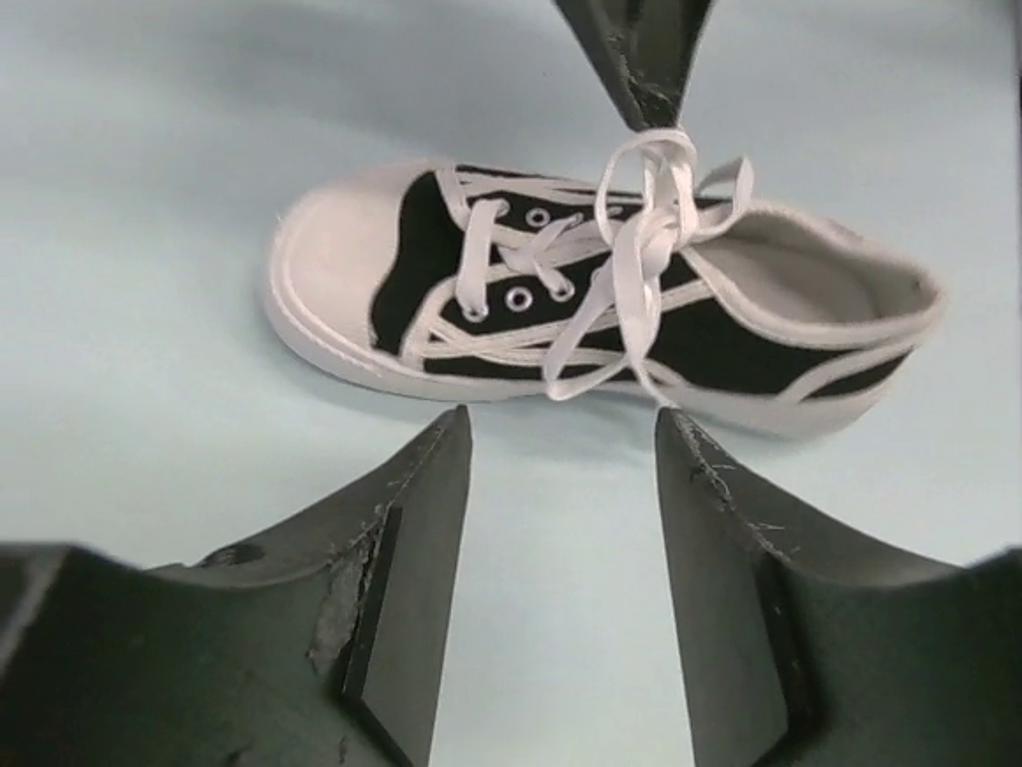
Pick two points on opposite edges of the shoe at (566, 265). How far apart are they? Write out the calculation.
True size ~ 22.9 cm
Edges: (276, 235), (944, 305)
Apparent size = sqrt((944 - 276)**2 + (305 - 235)**2) = 672 px
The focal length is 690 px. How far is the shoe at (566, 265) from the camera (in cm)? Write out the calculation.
Depth = focal length * true size / apparent size = 690 * 22.9 / 672 = 23.5 cm
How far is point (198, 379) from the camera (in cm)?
26.5
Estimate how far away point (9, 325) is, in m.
0.260
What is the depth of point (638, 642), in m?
0.260
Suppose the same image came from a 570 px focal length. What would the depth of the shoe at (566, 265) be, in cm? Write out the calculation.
Depth = focal length * true size / apparent size = 570 * 22.9 / 672 = 19.4 cm
